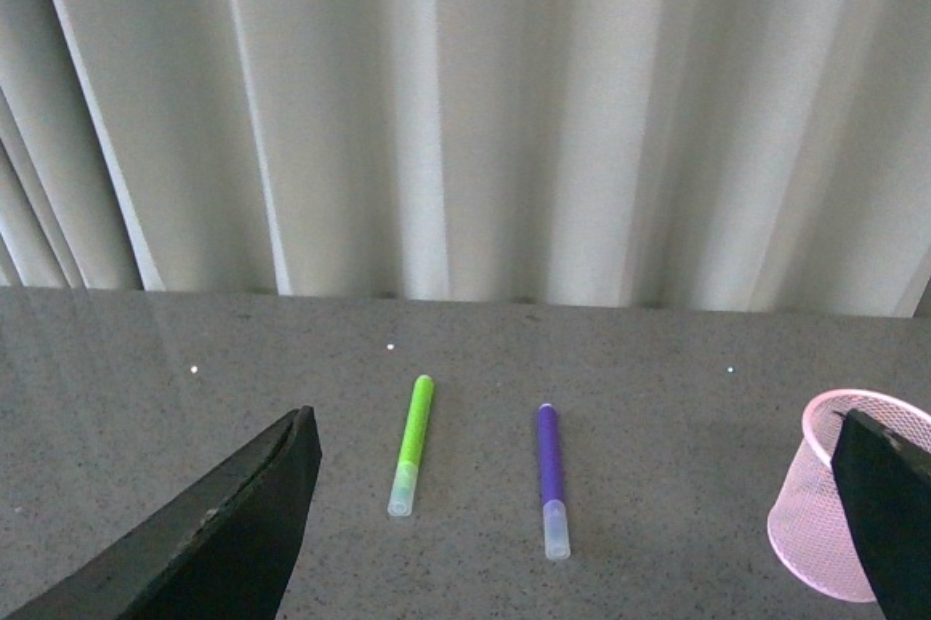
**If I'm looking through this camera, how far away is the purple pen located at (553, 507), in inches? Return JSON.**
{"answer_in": 16.7}

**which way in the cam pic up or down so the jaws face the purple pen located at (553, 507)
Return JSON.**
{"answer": "down"}

